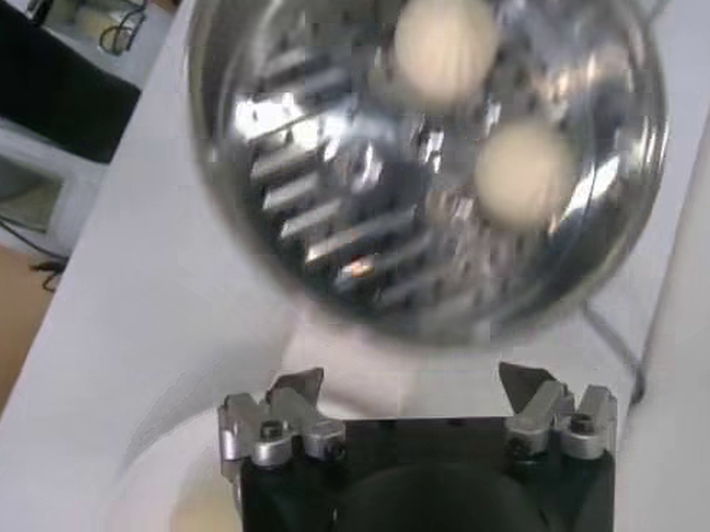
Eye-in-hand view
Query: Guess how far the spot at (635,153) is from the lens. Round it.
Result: 11 in
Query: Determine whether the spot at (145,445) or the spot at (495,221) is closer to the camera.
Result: the spot at (495,221)
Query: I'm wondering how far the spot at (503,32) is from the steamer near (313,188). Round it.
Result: 7 in
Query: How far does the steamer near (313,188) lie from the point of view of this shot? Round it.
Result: 13 in
